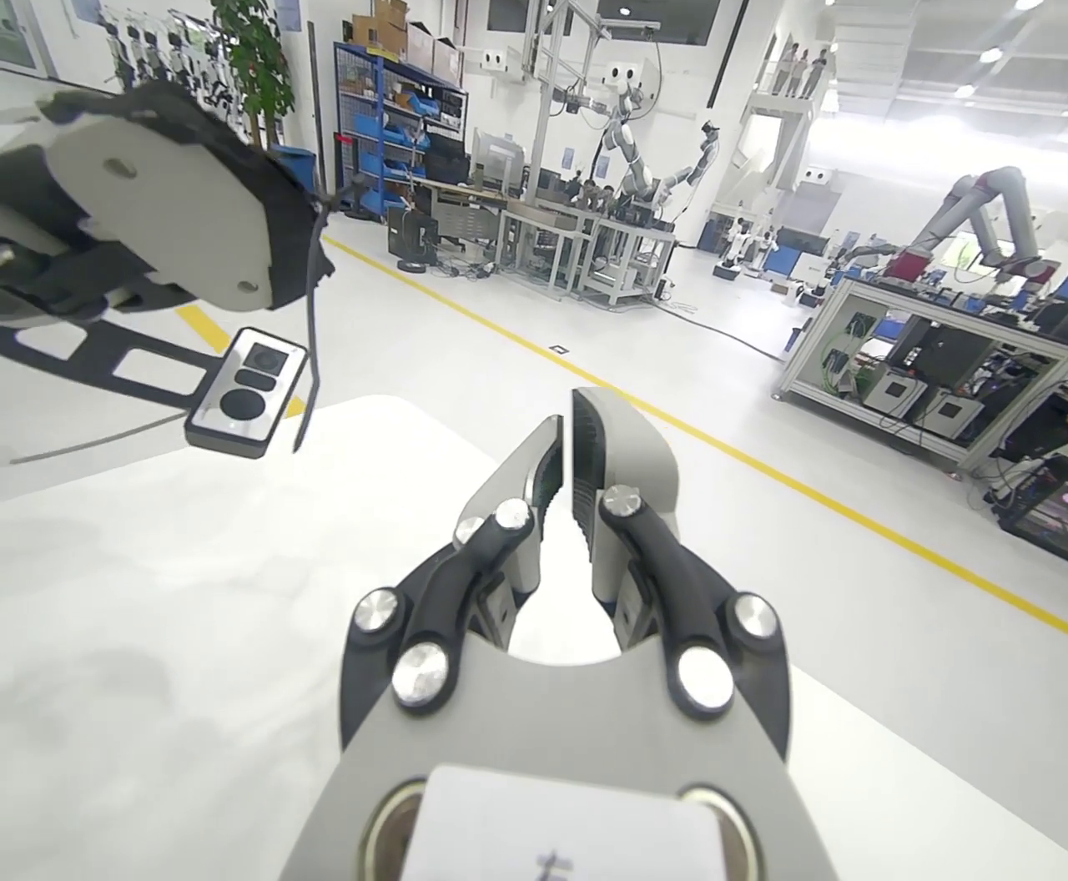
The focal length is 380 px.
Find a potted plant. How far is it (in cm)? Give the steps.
Pixel: (246, 22)
Edge pixels: (234, 74), (284, 58)
Size in the image = √((284 - 234)² + (74 - 58)²) = 52 px
Physical size ≈ 51.2 cm
Distance = focal length × physical size / size in the image = 380 × 51.2 / 52 = 374.2 cm
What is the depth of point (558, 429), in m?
0.117
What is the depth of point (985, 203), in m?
2.294
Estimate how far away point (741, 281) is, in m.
6.165
